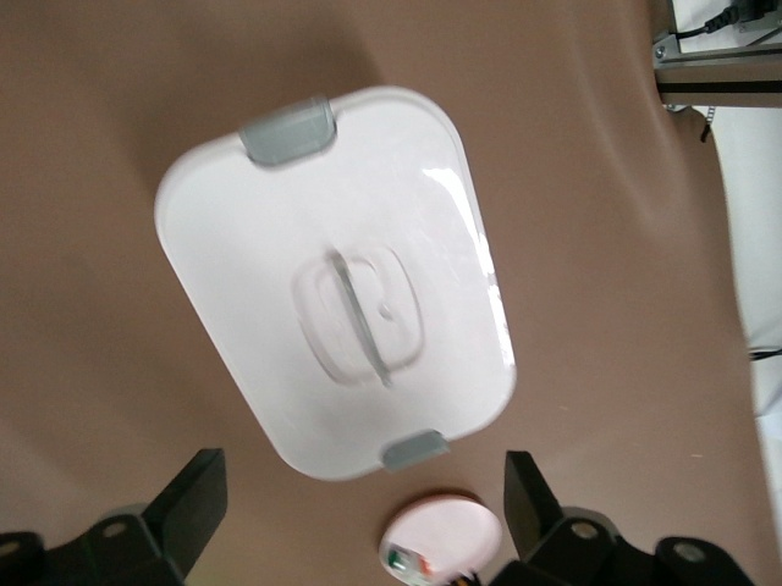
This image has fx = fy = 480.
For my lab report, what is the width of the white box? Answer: Roughly 0.237m.
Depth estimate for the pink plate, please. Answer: The depth is 0.710m.
